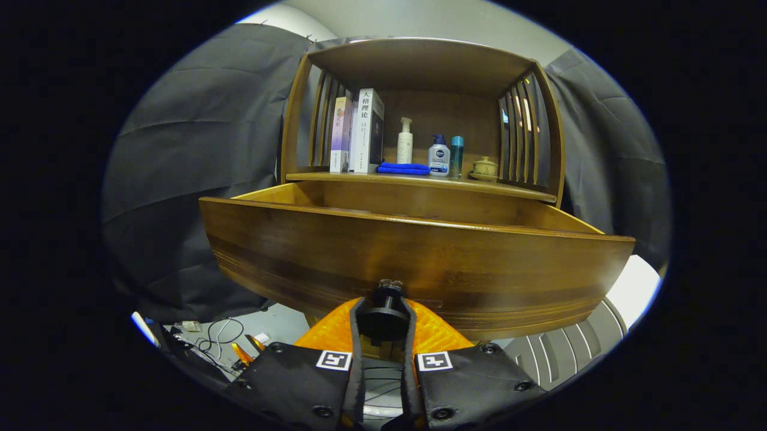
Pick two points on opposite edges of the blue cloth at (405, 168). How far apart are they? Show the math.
Actual size ≈ 13.7 cm
Edge pixels: (378, 167), (429, 169)
Size in pixels = √((429 - 378)² + (169 - 167)²) = 51 px
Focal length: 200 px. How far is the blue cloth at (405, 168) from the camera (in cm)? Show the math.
Distance = focal length · actual size / size in pixels = 200 · 13.7 / 51 = 53.7 cm
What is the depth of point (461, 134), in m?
0.583
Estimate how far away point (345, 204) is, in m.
0.490
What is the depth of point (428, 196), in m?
0.440
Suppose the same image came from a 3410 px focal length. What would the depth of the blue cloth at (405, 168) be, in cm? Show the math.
Distance = focal length · actual size / size in pixels = 3410 · 13.7 / 51 = 916.0 cm
